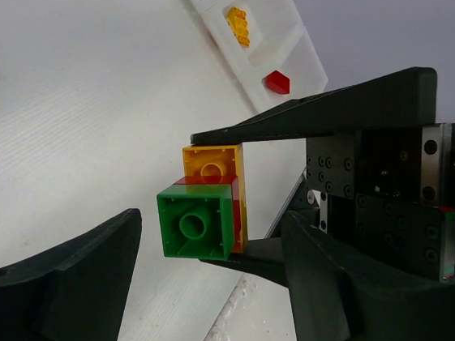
Prompt: Do you know how wide the green brick seen at (195, 212) is?
Response: approx. 3.5cm

Prompt: How far back from the lens is the green brick seen at (195, 212)?
Response: approx. 14.8cm

Prompt: what depth is the red lego seen at (276, 82) at
Response: approx. 57.9cm

